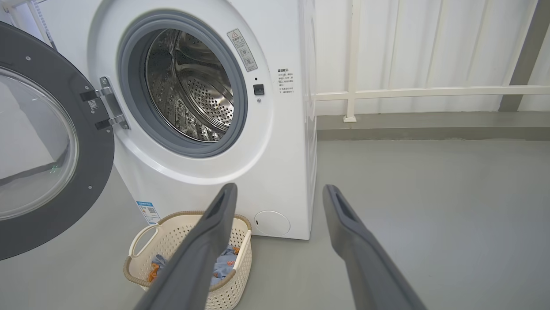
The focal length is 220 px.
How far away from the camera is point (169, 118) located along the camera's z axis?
611mm

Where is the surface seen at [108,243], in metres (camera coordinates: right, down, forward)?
(-0.570, 0.302, 0.726)

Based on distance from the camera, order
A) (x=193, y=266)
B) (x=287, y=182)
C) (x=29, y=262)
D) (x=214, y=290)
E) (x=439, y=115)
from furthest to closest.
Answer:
(x=439, y=115)
(x=29, y=262)
(x=287, y=182)
(x=214, y=290)
(x=193, y=266)

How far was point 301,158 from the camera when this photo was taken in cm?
49.3

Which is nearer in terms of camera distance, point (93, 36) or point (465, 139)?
point (93, 36)

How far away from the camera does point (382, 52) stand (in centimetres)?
109.0

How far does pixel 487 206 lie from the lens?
0.680 meters

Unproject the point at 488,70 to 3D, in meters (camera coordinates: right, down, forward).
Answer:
(1.021, -0.403, 1.010)

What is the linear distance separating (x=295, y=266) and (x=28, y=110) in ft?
2.219

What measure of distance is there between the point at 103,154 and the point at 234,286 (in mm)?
443

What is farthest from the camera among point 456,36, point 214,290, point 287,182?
point 456,36

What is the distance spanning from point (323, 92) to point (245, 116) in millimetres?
852

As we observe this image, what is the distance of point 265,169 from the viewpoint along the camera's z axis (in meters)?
0.532

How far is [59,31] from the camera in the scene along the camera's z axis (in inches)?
18.29

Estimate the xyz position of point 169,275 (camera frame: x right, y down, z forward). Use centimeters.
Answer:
(-3.0, 3.4, 6.0)

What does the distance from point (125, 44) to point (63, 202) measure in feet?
1.240

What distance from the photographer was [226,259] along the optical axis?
54.8cm

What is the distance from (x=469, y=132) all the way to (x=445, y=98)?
0.227 metres

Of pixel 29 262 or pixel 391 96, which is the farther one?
pixel 391 96

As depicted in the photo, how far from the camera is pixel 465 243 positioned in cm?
58.2

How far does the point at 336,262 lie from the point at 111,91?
718 millimetres

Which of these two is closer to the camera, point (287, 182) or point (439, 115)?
point (287, 182)

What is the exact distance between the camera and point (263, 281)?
55.5 cm
